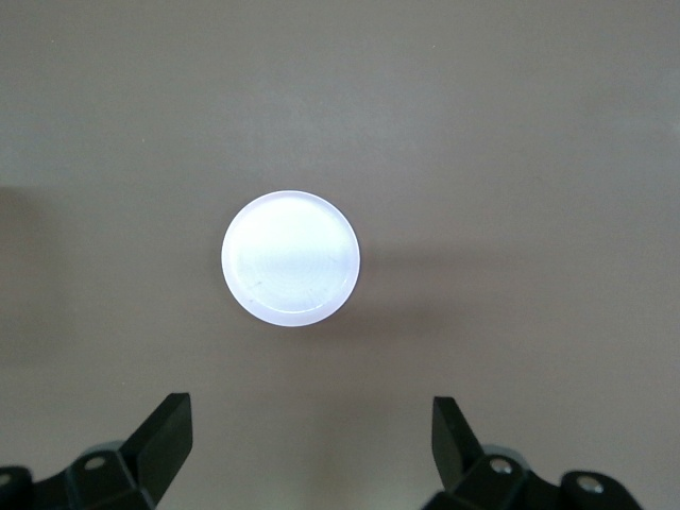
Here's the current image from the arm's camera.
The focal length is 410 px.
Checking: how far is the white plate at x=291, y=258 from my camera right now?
approx. 57 cm
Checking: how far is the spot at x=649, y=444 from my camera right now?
approx. 61 cm
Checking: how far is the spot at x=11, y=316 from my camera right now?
approx. 58 cm
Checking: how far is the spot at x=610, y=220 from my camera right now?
approx. 56 cm
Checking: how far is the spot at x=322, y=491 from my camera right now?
approx. 63 cm
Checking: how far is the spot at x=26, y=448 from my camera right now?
approx. 62 cm
